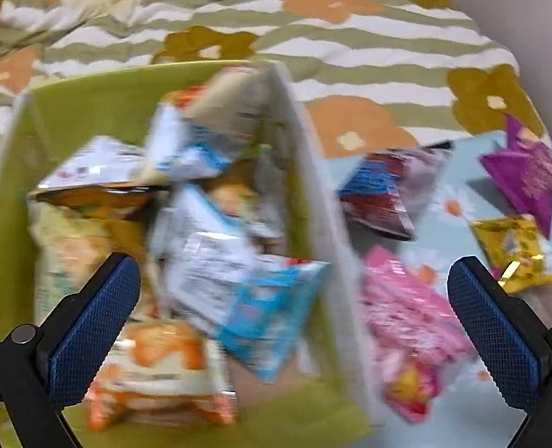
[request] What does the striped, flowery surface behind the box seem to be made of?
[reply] It seems to be made of fabric.
[request] Of the red-blue packet near (381, 193) and the surface at (9, 90), which has the smaller depth?
[reply] The red-blue packet near (381, 193) sits closer.
[request] Straight-line distance, the spot near (518, 252) to the green-lined box near (0, 240)? Round it.
[reply] The distance is about 45 centimetres.
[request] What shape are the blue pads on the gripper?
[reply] Long, rounded ovals
[request] How far off is the pink packet near (411, 318) from whoever took this picture? Round it.
[reply] Somewhere near 26 centimetres.
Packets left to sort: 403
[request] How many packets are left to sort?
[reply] 403 packets
[request] Depth reading at the green-lined box near (0, 240)? Round it.
[reply] I'd say 22 centimetres.
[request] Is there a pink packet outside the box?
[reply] Yes, a pink packet is lying to the right of the box.
